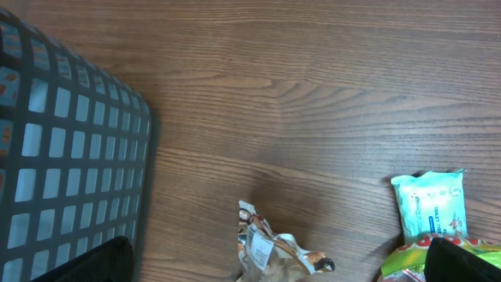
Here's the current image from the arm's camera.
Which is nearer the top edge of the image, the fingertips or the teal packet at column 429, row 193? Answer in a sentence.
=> The teal packet at column 429, row 193 is nearer the top of the image than the fingertips.
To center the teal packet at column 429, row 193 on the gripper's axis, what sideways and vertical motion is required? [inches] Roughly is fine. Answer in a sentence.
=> The gripper should go 7 inches to the right and 4 inches down.
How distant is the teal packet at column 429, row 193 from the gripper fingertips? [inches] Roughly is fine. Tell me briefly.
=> Roughly 12 inches.
